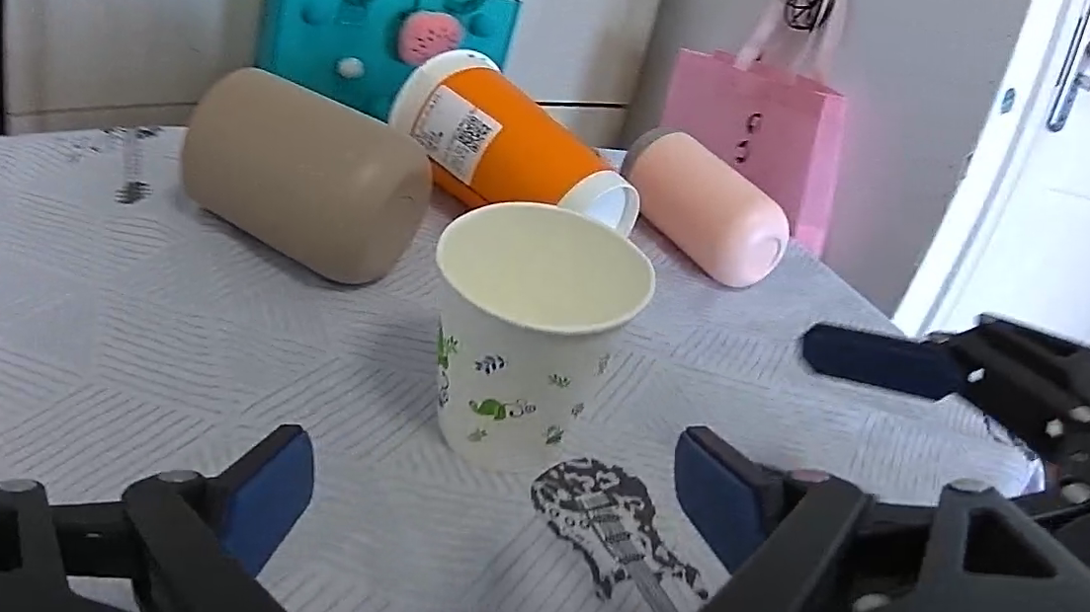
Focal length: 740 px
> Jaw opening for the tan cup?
approximately 7.3 cm
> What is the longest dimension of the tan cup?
approximately 12.0 cm
